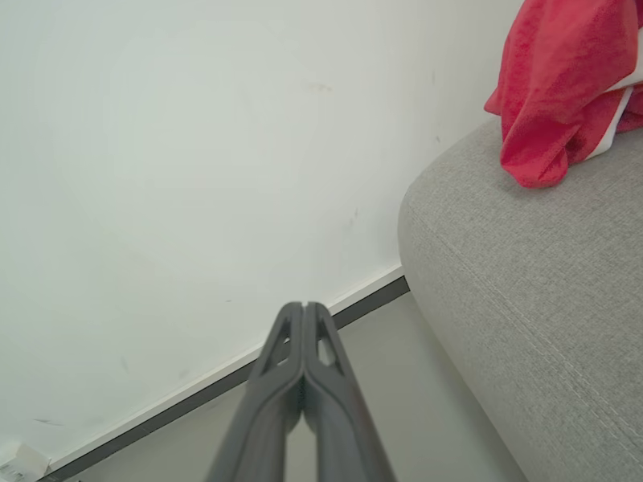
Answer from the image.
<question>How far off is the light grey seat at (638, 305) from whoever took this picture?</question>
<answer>7.8 inches.</answer>
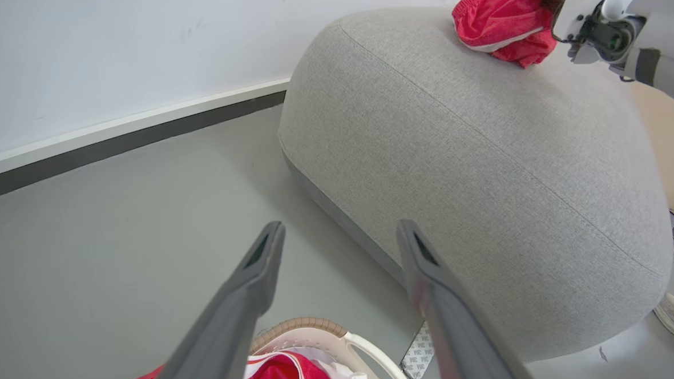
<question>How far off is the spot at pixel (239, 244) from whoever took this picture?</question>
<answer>18.9 inches.</answer>
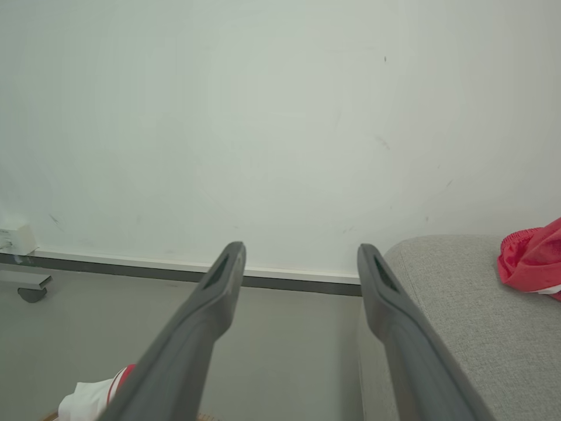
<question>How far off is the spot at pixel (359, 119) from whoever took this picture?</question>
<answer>24.1 inches.</answer>
